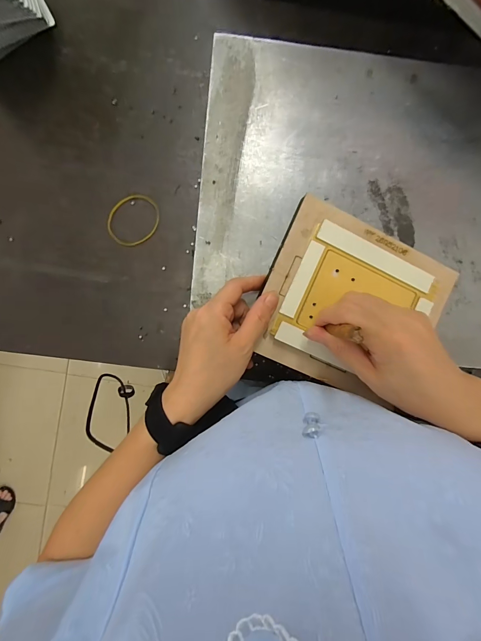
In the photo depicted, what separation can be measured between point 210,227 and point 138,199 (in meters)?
0.094

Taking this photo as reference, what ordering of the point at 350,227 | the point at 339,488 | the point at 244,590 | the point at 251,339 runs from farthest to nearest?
the point at 350,227 → the point at 251,339 → the point at 339,488 → the point at 244,590

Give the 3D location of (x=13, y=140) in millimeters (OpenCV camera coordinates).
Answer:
(-258, -204, 347)

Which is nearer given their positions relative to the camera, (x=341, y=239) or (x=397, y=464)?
(x=397, y=464)

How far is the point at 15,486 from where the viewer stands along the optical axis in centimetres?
131.6

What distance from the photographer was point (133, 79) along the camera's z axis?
0.343 metres

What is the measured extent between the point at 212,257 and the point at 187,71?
217mm

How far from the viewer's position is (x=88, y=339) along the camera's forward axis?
1.098 ft

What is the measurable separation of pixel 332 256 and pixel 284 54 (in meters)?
0.218

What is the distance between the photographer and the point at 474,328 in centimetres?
33.7

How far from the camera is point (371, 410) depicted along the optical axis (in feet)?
0.814

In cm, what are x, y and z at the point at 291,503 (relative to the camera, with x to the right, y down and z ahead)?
(3.0, 10.9, 18.2)

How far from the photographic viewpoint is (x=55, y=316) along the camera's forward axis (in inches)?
13.22

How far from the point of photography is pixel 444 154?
1.063ft

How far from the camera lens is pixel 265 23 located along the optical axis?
34.6cm

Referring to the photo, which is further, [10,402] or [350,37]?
[10,402]

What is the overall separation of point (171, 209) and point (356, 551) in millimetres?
337

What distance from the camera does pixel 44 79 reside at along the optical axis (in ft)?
1.109

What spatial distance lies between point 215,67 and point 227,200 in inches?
5.32

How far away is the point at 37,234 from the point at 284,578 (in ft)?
1.265

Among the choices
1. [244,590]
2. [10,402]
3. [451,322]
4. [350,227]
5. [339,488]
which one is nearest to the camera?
[244,590]

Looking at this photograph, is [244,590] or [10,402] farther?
[10,402]

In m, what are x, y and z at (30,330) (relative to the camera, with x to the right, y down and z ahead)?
(-0.229, 0.011, 0.333)
